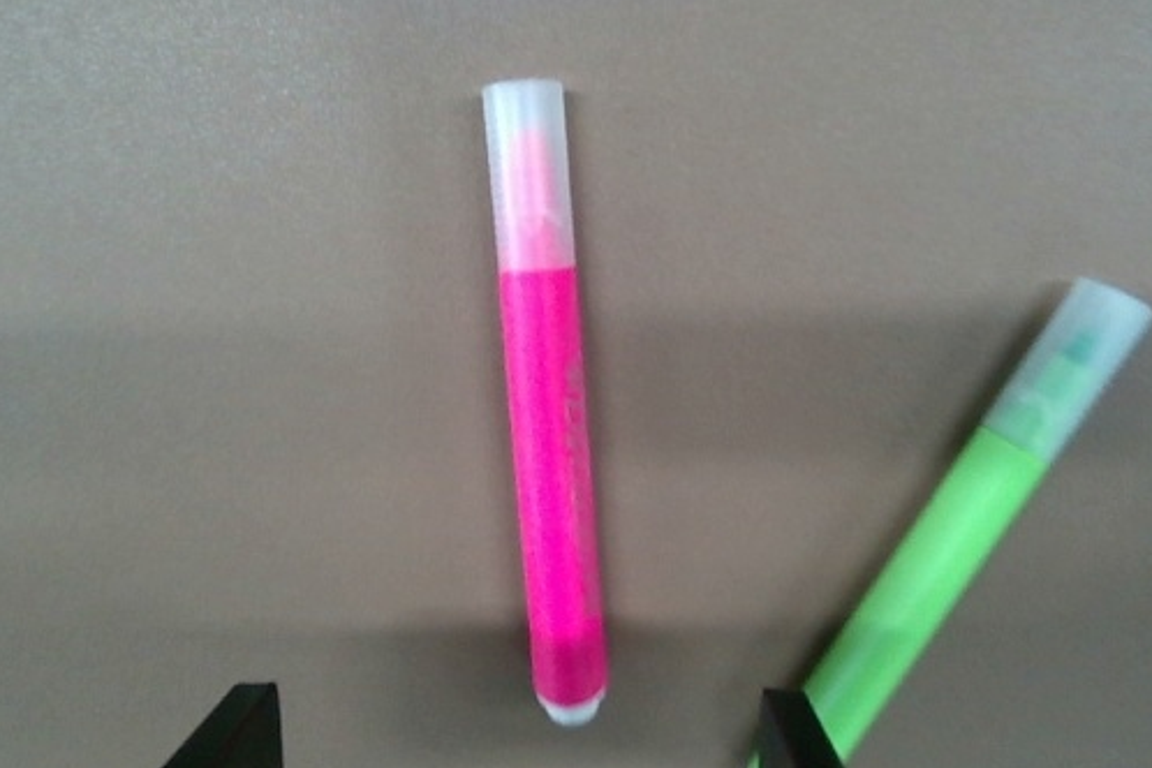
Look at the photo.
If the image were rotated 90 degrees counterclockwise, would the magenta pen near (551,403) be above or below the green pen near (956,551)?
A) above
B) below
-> B
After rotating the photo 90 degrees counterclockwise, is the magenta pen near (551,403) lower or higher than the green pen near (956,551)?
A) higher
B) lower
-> B
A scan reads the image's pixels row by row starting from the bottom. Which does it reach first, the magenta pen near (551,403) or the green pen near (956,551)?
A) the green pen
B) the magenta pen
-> A
